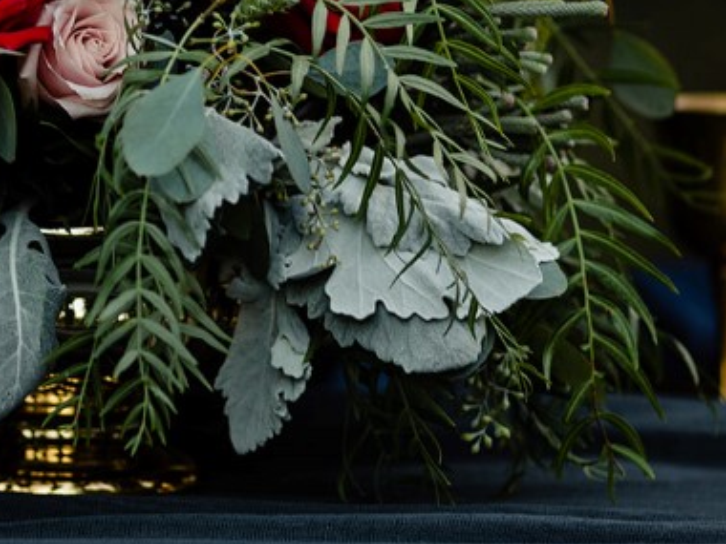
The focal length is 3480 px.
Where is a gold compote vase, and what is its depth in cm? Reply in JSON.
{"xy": [65, 418], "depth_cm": 132.7}
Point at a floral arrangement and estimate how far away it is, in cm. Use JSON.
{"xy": [60, 41], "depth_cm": 124.4}
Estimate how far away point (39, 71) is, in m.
1.255
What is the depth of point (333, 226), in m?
1.236
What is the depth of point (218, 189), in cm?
121.0
